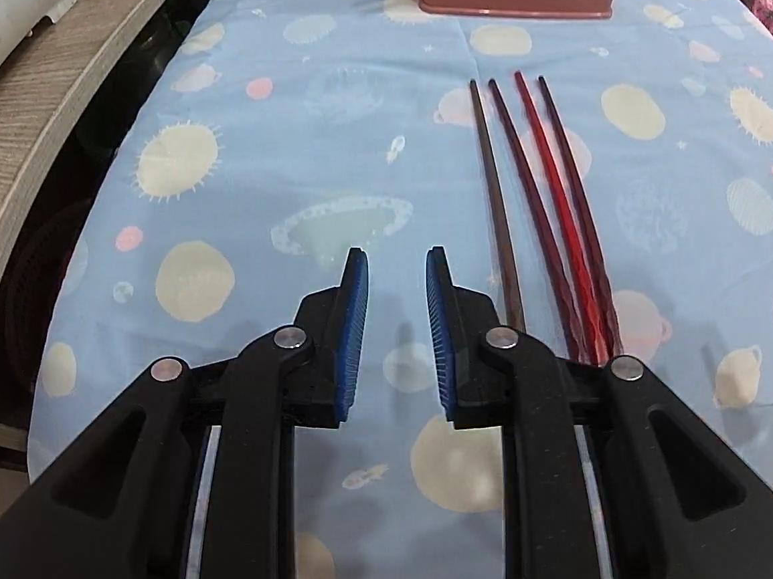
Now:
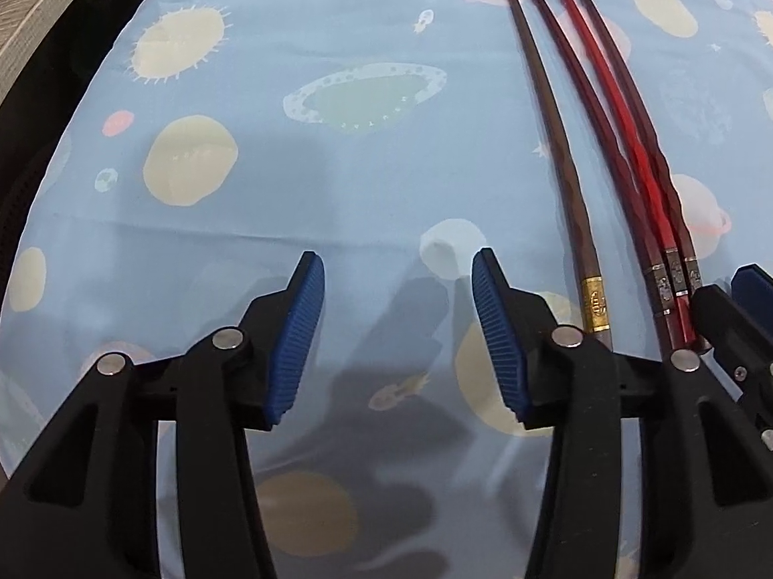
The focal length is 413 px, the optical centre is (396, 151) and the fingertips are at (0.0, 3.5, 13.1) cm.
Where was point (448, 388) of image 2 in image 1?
[405, 475]
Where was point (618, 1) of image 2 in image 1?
[584, 107]
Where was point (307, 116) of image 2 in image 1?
[291, 248]
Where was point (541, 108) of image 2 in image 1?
[496, 236]
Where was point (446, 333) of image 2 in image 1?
[405, 432]
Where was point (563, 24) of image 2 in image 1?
[525, 144]
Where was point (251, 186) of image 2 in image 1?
[246, 310]
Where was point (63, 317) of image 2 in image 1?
[93, 404]
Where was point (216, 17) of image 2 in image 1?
[209, 136]
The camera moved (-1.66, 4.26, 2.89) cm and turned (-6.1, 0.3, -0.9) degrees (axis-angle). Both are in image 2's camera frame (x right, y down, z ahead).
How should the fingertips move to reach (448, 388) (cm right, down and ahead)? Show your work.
Match in image 1: (405, 475)
Lens distortion: too large to triangulate
Estimated depth ~ 11.7 cm
Right of the camera ~ 1.7 cm
Down from the camera ~ 7.7 cm
Offset = (right, down, depth) - fingertips = (1.7, 7.7, 11.7) - (0.0, 3.5, 13.1) = (1.7, 4.2, -1.4) cm
Between the fingers? no
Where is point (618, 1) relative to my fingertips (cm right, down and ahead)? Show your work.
Match in image 1: (584, 107)
Lens distortion: too large to triangulate
Estimated depth ~ 23.0 cm
Right of the camera ~ 14.6 cm
Down from the camera ~ -9.9 cm
Offset = (right, down, depth) - fingertips = (14.6, -9.9, 23.0) - (0.0, 3.5, 13.1) = (14.6, -13.4, 9.9) cm
Between the fingers? no
